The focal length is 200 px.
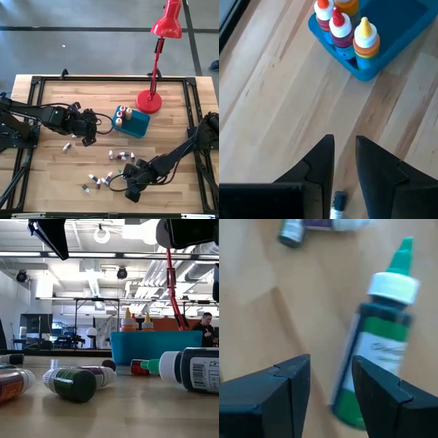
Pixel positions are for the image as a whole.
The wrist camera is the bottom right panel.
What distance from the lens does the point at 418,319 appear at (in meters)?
0.142

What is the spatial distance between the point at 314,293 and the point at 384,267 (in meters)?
0.056

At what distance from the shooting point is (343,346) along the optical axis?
0.156 m

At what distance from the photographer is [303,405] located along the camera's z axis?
80 millimetres

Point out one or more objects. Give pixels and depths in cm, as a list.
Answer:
- white collar [394, 287]: 11.5 cm

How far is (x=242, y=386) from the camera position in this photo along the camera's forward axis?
0.059 m

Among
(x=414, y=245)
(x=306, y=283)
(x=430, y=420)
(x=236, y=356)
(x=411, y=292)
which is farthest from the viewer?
(x=236, y=356)

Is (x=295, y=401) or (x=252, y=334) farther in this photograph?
(x=252, y=334)

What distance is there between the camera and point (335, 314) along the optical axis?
15.7 cm

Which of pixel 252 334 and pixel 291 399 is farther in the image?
pixel 252 334

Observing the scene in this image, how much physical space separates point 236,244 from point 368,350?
0.155 meters

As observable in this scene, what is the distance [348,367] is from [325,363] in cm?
3.8

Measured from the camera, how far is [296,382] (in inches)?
2.85

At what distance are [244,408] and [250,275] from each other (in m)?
0.165

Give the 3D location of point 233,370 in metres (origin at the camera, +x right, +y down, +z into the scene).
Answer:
(-0.092, 0.041, 0.184)

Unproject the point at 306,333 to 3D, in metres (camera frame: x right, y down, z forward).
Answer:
(-0.019, 0.004, 0.163)

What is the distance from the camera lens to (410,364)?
0.144 m

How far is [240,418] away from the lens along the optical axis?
0.034m
